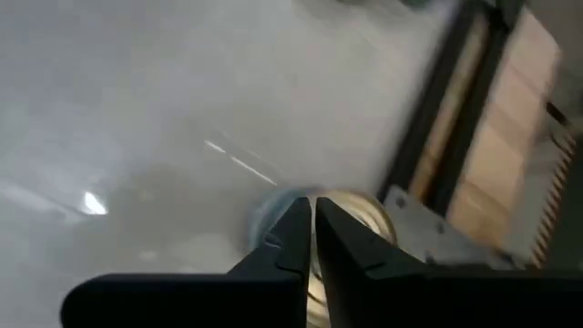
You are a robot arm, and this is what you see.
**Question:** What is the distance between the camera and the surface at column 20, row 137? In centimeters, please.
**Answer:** I'd say 18.8 centimeters.

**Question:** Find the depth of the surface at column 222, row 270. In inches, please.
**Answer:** Somewhere near 9.0 inches.

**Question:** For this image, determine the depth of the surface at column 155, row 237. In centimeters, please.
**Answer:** I'd estimate 21.3 centimeters.

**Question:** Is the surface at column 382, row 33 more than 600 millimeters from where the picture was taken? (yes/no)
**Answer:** No.

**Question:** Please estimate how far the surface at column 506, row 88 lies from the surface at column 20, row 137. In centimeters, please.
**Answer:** Around 44.3 centimeters.

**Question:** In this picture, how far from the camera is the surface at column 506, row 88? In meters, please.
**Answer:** 0.332 meters from the camera.

